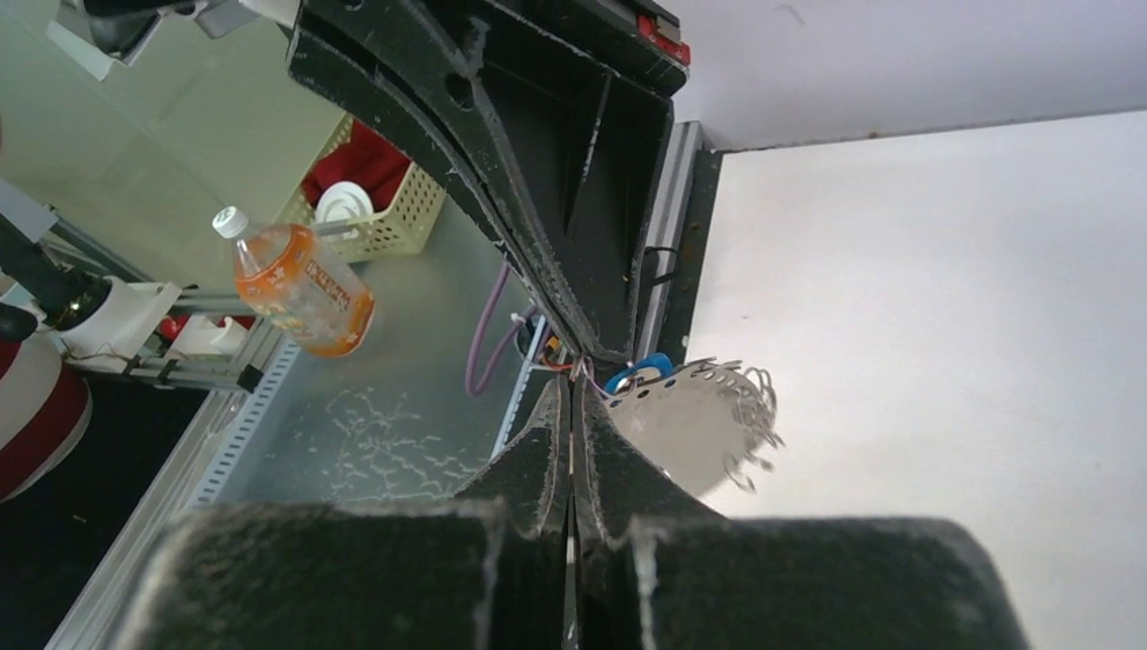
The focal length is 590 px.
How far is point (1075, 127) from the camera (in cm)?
53.3
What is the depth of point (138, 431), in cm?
80.6
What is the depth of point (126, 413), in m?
0.83
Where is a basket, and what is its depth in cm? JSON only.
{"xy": [392, 230], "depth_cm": 73.4}
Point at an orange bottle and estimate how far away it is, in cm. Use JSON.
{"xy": [300, 287], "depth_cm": 61.7}
